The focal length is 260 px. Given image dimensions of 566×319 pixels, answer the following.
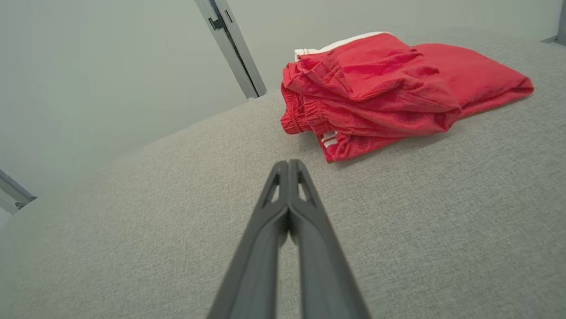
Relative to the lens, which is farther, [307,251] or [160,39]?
[160,39]

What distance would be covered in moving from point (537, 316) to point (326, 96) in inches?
8.24

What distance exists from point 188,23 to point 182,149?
0.488 m

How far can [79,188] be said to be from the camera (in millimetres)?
499

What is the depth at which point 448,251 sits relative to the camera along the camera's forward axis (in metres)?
0.186

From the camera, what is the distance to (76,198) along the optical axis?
0.468 m

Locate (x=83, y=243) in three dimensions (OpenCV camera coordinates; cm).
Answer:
(-26.5, 11.1, 34.5)

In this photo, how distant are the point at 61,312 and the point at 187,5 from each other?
2.411ft

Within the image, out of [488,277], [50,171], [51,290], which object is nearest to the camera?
[488,277]

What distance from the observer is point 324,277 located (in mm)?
63

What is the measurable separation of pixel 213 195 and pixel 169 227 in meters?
0.060

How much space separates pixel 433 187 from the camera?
0.727ft

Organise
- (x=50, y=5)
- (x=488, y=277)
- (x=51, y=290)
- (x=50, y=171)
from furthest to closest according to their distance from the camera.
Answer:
(x=50, y=171) → (x=50, y=5) → (x=51, y=290) → (x=488, y=277)

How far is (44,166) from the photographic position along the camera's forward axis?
38.03 inches

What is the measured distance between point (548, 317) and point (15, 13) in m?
1.148

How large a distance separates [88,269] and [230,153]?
0.214 metres

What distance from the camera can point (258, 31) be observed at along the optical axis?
758 mm

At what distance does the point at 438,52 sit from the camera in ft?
1.093

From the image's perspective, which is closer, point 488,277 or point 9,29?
point 488,277

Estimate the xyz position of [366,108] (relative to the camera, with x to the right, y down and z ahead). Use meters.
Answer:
(0.078, -0.047, 0.244)

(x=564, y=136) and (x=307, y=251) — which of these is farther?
(x=564, y=136)

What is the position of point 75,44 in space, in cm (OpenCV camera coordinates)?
(-61.0, -33.8, 73.5)

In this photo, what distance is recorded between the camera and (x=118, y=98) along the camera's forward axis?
84.2cm
